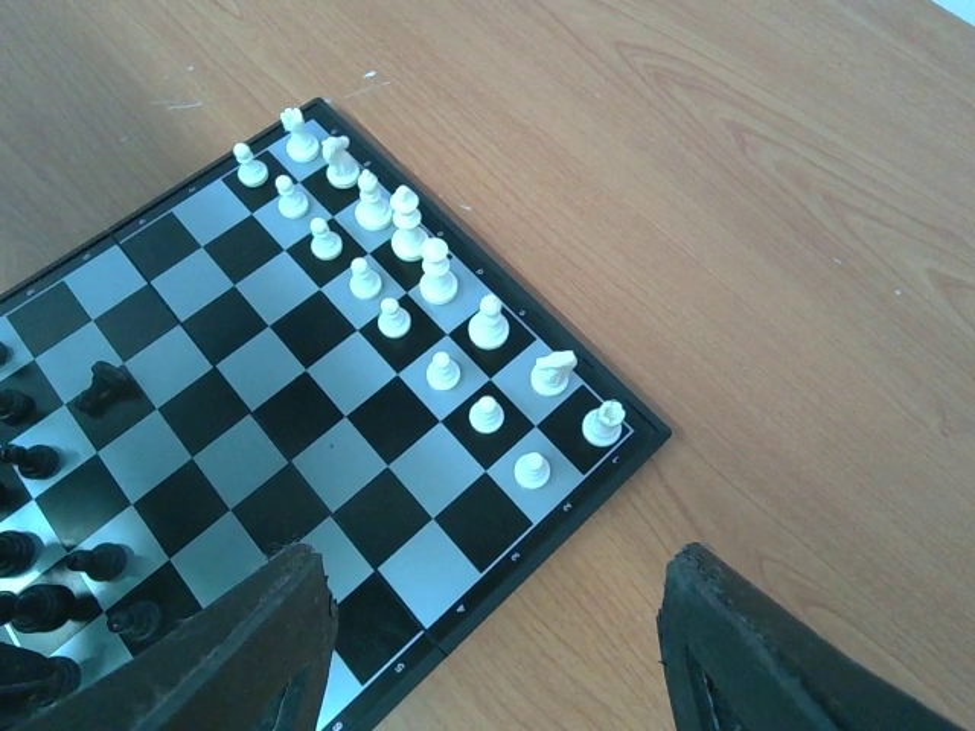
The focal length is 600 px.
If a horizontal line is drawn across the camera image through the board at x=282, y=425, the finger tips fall below it.
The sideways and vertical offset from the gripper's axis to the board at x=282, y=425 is 3.9 inches left and 2.9 inches down.
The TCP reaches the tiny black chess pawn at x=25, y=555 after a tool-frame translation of 7.9 inches left, 4.4 inches down and 4.6 inches forward.
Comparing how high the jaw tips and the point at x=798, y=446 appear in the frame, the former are lower.
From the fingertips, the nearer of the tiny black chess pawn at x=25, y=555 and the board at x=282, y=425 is the board.
